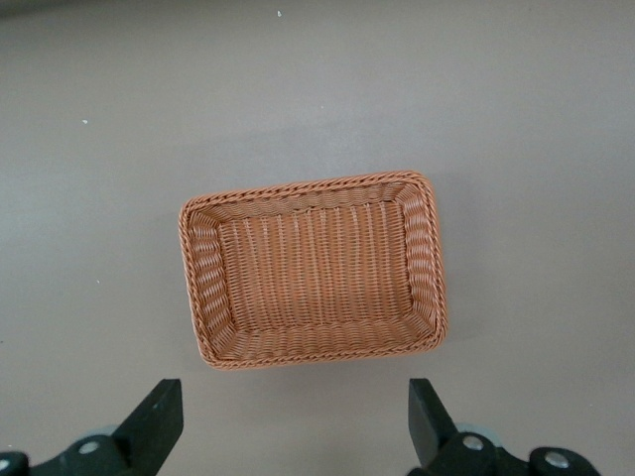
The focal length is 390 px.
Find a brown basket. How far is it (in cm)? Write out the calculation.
Location: (308, 272)
Edges: (188, 287), (440, 257)
Apparent span = sqrt((440 - 188)^2 + (287 - 257)^2) = 254 px
Actual span: about 34.1 cm
Depth = focal length * actual span / apparent span = 390 * 34.1 / 254 = 52.4 cm
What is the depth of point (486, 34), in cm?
53.6
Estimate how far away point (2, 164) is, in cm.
58.9
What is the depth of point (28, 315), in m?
0.608
